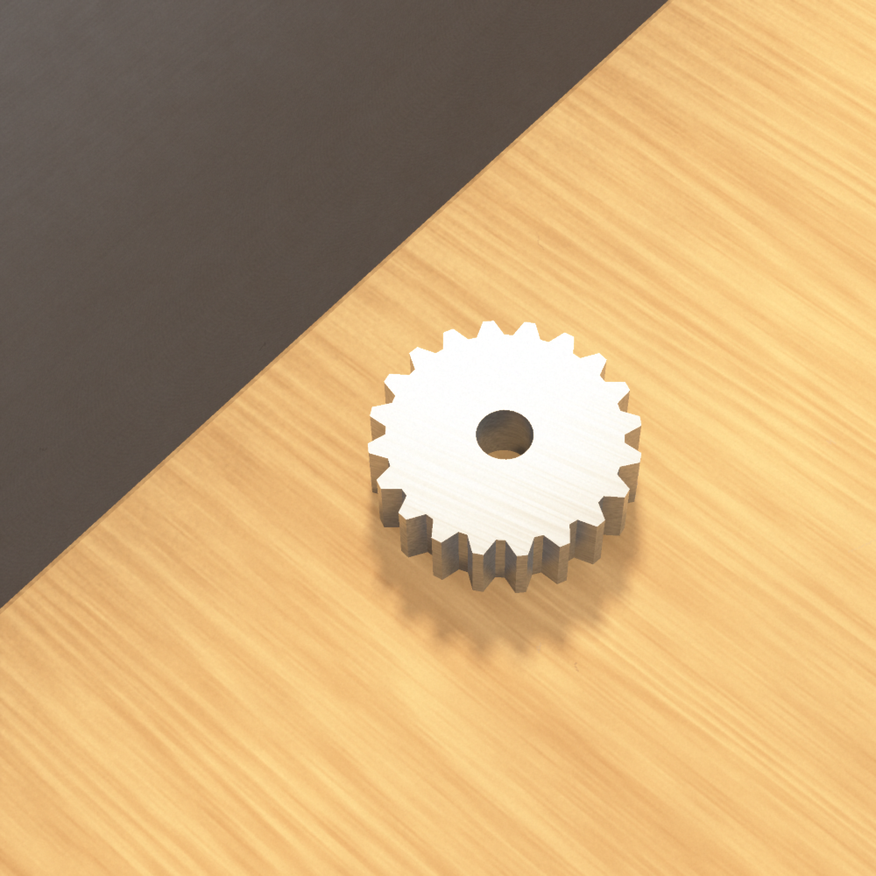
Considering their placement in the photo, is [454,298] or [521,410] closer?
[521,410]

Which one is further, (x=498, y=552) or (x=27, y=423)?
(x=27, y=423)

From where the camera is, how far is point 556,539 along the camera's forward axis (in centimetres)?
39.3

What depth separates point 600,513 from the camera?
39.5 cm

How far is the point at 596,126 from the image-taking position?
1.528 ft

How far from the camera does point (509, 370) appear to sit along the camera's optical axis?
1.354 feet

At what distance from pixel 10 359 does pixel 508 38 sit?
253 mm

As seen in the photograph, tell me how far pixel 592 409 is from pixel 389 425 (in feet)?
0.135

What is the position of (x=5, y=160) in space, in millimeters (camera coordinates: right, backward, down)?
(-125, -585, -80)

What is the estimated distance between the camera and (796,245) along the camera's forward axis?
0.447 m

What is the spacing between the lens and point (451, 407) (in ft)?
1.340

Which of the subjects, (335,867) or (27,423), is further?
(27,423)

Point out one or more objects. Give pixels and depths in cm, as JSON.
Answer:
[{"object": "gear", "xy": [487, 493], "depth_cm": 39.8}]

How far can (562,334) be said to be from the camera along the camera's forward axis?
41.7 centimetres

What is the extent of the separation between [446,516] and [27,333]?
0.289 m

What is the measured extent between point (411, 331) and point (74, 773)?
11.9 centimetres

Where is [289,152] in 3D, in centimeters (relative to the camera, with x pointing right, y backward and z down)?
(-5.2, -70.9, -10.0)

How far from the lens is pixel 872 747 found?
38.6 centimetres
